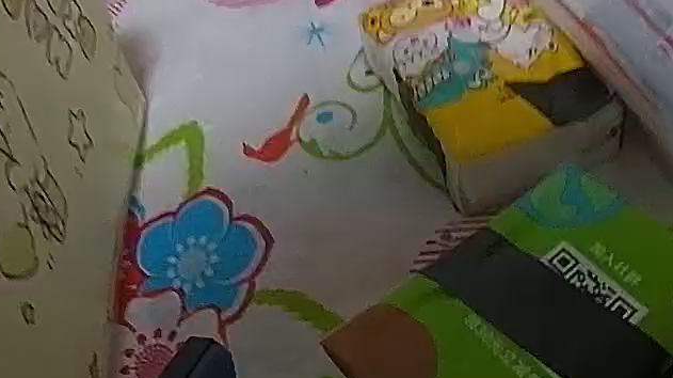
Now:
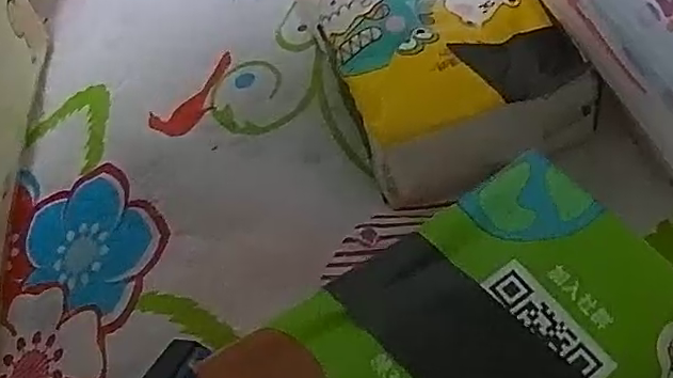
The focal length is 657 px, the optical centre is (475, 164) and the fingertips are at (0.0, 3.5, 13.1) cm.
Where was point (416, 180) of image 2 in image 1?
[482, 192]
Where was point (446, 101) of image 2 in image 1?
[507, 126]
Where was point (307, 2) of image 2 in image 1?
[380, 51]
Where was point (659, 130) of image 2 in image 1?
out of view
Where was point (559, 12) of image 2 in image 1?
[590, 54]
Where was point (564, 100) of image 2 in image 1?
[597, 124]
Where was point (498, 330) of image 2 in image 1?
[557, 291]
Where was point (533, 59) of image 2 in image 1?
[571, 92]
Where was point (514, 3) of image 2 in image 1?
[553, 49]
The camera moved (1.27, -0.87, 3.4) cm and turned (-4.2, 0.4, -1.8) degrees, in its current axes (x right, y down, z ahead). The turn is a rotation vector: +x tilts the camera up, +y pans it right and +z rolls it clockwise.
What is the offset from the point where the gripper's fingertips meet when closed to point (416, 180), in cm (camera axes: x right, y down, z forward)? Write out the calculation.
Same point in image 1: (482, 192)
Lens distortion: small
Corrected for the turn = (482, 192) rotated by (4.2, -0.4, 1.8) degrees = (477, 144)
Shift in x = 477 - 416 = 61 px
Pixels from centre = 477 - 475 = 2 px
Depth = (focal length · move right - pixels from centre · move ahead) / shift = (657 · 1.27 - 2 · 3.4) / 61 = (834.39 - 6.8) / 61 = 827.59 / 61 = 13.6 cm
Right of the camera = (x - centre x) · depth / focal length = (416 - 475) · 13.6 / 657 = -1.2 cm
Down from the camera = (y - centre y) · depth / focal length = (180 - 164) · 13.6 / 657 = 0.3 cm
Offset = (right, down, depth) - fingertips = (-1.2, 0.3, 13.6) - (0.0, 3.5, 13.1) = (-1.2, -3.2, 0.5) cm
Between the fingers? no
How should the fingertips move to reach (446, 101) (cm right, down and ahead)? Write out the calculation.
Same point in image 1: (507, 126)
Lens distortion: small
Corrected for the turn = (507, 126) rotated by (4.2, -0.4, 1.8) degrees = (505, 78)
Shift in x = 505 - 446 = 59 px
Pixels from centre = 505 - 475 = 30 px
Depth = (focal length · move right - pixels from centre · move ahead) / shift = (657 · 1.27 - 30 · 3.4) / 59 = (834.39 - 102) / 59 = 732.39 / 59 = 12.4 cm
Right of the camera = (x - centre x) · depth / focal length = (446 - 475) · 12.4 / 657 = -0.5 cm
Down from the camera = (y - centre y) · depth / focal length = (101 - 164) · 12.4 / 657 = -1.2 cm
Offset = (right, down, depth) - fingertips = (-0.5, -1.2, 12.4) - (0.0, 3.5, 13.1) = (-0.5, -4.7, -0.7) cm
Between the fingers? no
